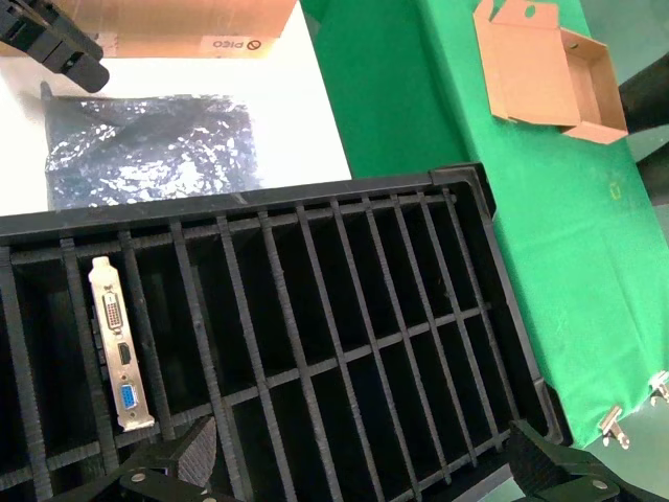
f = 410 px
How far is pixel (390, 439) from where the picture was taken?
Depth: 388 millimeters.
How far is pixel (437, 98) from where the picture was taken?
Depth: 800 millimeters.
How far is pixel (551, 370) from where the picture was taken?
Depth: 740 millimeters.
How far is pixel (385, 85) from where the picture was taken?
Depth: 903 millimeters.
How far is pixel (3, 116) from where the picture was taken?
Depth: 404 millimeters.
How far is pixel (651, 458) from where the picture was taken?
Depth: 1908 millimeters.
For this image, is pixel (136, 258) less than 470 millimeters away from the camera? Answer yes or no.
yes
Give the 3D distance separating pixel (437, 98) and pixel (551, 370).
It's about 555 millimeters.
